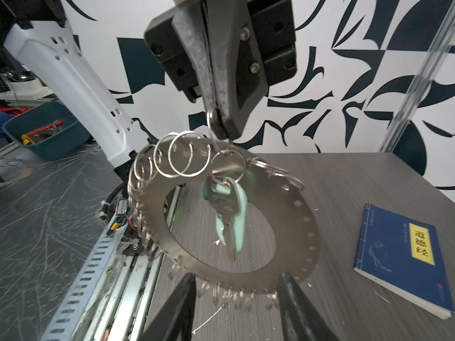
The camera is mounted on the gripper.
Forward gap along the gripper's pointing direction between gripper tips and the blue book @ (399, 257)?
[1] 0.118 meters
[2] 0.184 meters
2
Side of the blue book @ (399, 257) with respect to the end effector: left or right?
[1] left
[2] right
2
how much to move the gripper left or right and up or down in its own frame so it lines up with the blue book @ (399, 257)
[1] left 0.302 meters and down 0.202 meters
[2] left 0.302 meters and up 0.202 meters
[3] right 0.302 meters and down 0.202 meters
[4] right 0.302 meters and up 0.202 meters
3
